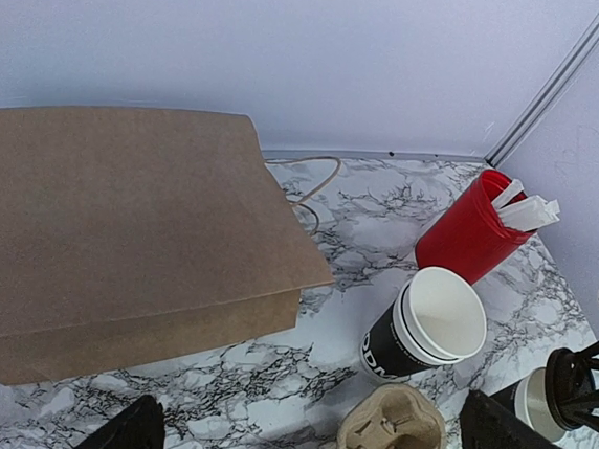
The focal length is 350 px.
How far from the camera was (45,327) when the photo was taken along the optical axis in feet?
0.595

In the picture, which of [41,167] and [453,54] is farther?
[453,54]

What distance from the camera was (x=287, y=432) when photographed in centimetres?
29.9

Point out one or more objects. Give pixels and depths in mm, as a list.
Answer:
- bag (124, 227): 255 mm
- coffee (534, 403): 263 mm

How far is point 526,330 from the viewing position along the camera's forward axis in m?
0.473

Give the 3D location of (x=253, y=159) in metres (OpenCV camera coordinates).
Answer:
(-0.048, -0.068, 0.364)

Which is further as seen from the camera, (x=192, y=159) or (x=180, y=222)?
(x=192, y=159)

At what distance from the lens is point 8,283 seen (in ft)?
0.621

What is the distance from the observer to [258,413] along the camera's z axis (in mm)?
303

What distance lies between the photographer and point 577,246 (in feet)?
2.046

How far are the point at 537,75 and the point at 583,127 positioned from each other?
15.4 cm

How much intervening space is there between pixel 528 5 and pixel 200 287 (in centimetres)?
64.1

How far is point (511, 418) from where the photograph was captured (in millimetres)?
68

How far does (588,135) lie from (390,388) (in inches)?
27.51

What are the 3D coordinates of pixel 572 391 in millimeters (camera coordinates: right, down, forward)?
(255, 156, 236)

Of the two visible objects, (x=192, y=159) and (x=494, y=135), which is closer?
(x=192, y=159)

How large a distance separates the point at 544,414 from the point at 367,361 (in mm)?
198

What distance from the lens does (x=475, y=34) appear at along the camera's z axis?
46.4cm
